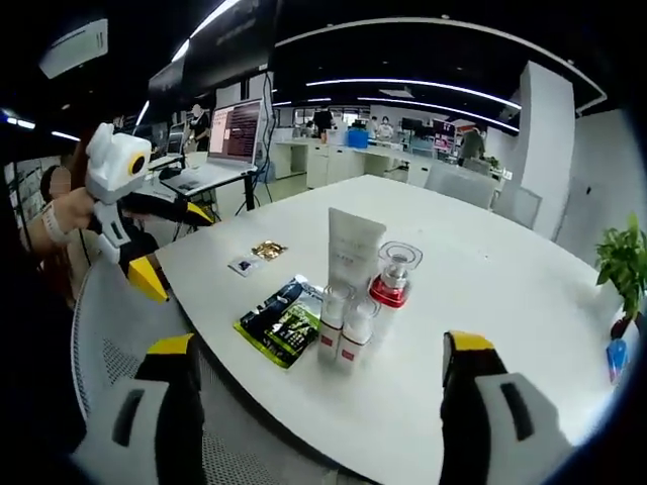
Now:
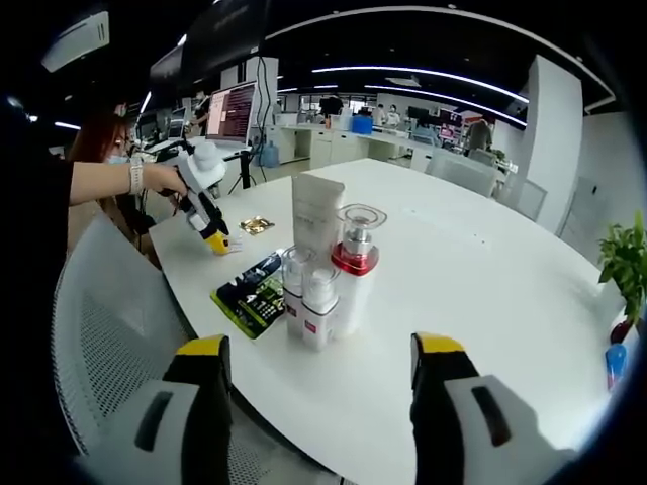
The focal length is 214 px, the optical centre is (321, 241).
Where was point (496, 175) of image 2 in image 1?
[494, 185]
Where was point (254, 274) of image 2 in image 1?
[276, 302]
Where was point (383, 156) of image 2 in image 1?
[379, 169]
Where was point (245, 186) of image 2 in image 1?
[249, 207]
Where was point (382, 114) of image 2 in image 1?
[375, 126]
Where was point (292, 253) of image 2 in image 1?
[332, 289]
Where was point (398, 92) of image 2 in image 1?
[391, 103]
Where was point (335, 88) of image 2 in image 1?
[328, 101]
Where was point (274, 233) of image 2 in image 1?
[288, 258]
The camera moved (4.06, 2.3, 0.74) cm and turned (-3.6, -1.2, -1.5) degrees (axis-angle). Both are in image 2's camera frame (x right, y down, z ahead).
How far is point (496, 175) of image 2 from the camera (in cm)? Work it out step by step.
Match in image 1: (494, 185)
Lens distortion: too large to triangulate
Estimated depth ~ 82.0 cm
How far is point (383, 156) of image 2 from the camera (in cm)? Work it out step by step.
Match in image 1: (379, 169)
Lens distortion: too large to triangulate
Estimated depth ~ 314.9 cm
